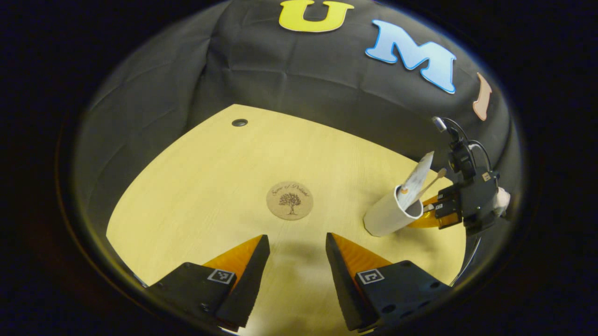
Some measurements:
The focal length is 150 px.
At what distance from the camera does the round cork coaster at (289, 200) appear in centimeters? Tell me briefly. Estimated at 30.5 centimetres.
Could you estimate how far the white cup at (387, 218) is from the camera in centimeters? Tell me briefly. 22.6 centimetres, roughly.
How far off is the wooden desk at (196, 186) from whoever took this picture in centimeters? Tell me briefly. Looks like 28.0 centimetres.
